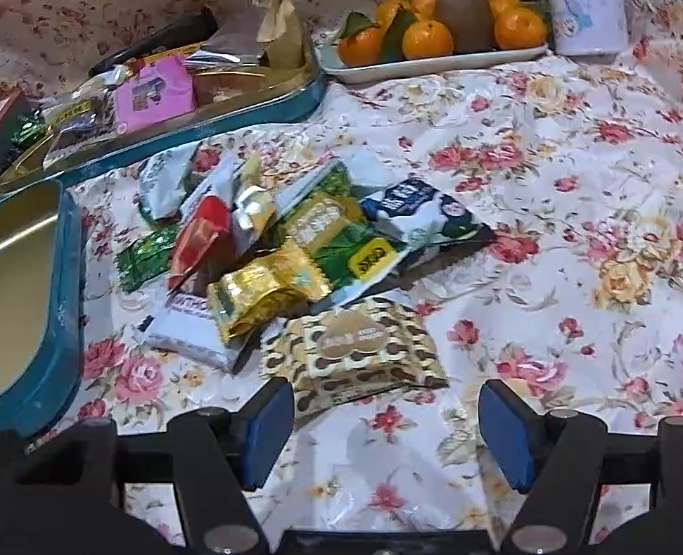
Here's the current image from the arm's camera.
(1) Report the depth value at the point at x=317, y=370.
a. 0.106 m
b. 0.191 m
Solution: b. 0.191 m
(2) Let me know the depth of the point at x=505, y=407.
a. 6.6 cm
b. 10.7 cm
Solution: b. 10.7 cm
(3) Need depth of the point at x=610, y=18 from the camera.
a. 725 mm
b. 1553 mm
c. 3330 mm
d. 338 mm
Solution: d. 338 mm
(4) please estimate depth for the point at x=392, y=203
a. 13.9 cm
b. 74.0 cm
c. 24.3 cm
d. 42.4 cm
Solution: c. 24.3 cm
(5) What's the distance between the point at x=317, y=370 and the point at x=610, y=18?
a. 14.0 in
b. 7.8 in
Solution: a. 14.0 in
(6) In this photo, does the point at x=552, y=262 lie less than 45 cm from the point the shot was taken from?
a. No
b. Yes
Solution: b. Yes
